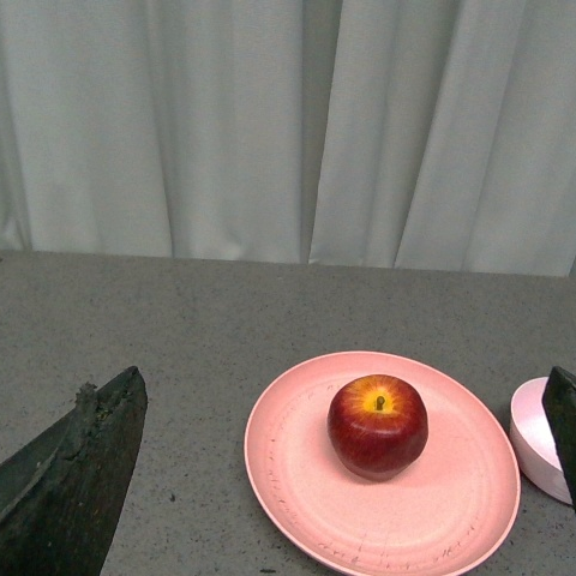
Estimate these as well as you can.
How would the fingertips need to move, in inches along the camera axes x right, y down, z forward, to reach the apple? Give x, y, z.

(2.1, 2.9, 10.5)

